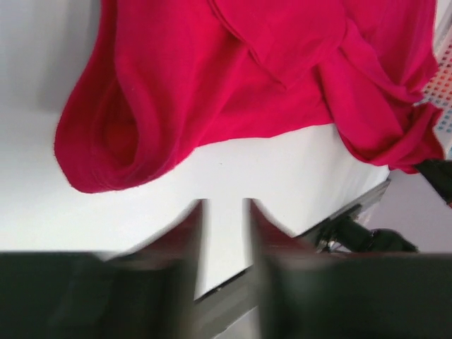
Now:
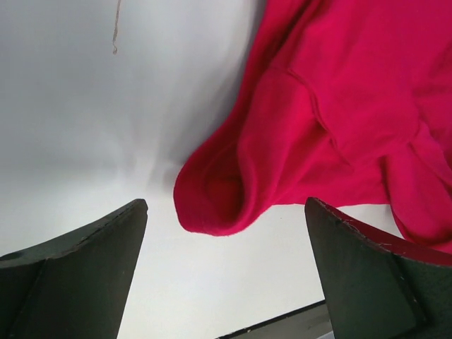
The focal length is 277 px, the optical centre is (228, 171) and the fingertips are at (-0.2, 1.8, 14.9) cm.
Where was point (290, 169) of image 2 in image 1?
[206, 97]
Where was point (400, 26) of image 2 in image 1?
out of view
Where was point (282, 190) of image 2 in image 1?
[203, 124]
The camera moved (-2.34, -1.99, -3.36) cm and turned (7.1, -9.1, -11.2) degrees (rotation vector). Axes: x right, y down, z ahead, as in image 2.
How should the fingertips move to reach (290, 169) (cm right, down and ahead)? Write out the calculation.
Match in image 1: (206, 97)
Lens distortion: small
Corrected for the turn = (206, 97) rotated by (-7.1, 9.1, 11.2) degrees = (261, 134)
Disparity in y = 134 − 169 = -35 px
Pixels from centre = 134 − 171 = -37 px
Depth = (focal length × move down − pixels from centre × move ahead) ÷ disparity = (277 × (-1.99) − (-37) × (-3.36)) ÷ (-35) = (-551.23 − 124.32) ÷ (-35) = -675.55 ÷ (-35) = 19.3 cm
Right of the camera = (x − centre x) × depth ÷ focal length = (290 − 228) × 19.3 ÷ 277 = 4.3 cm
Down from the camera = (y − centre y) × depth ÷ focal length = (169 − 171) × 19.3 ÷ 277 = -0.1 cm
From the fingertips = (right, down, depth) − fingertips = (4.3, -0.1, 19.3) − (-0.2, 1.8, 14.9) = (4.5, -1.9, 4.4) cm
Between the fingers? no
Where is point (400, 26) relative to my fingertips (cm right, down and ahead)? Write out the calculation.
Match in image 1: out of view, so can't triangulate
Depth ≈ 20.3 cm
Right of the camera ≈ 12.8 cm
Down from the camera ≈ -10.8 cm
From the fingertips = (right, down, depth) − fingertips = (12.8, -10.8, 20.3) − (-0.2, 1.8, 14.9) = (13.0, -12.6, 5.4) cm
Between the fingers? no
